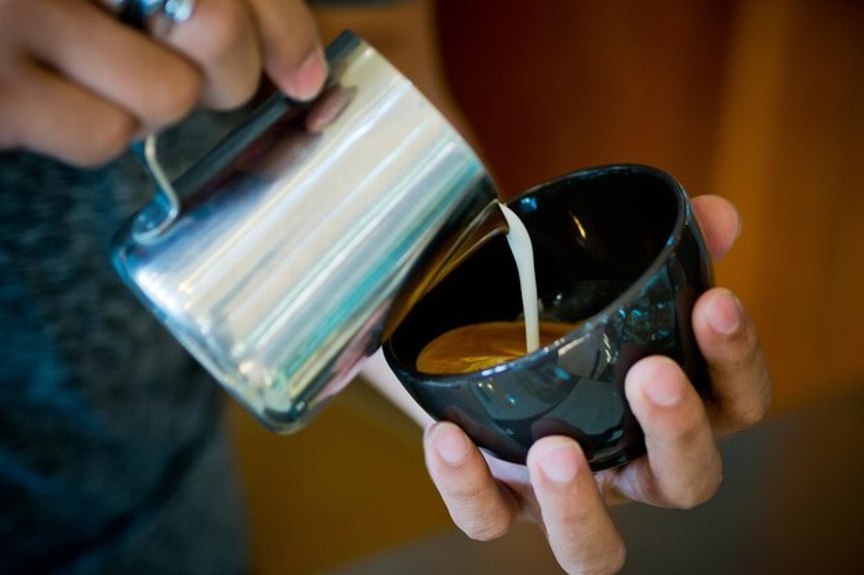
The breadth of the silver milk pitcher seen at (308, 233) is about 9.5 cm.
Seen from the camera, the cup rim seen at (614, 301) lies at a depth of 39.7 cm.
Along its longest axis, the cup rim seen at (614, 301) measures 9.3 cm.
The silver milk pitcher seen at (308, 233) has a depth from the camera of 37.4 cm.
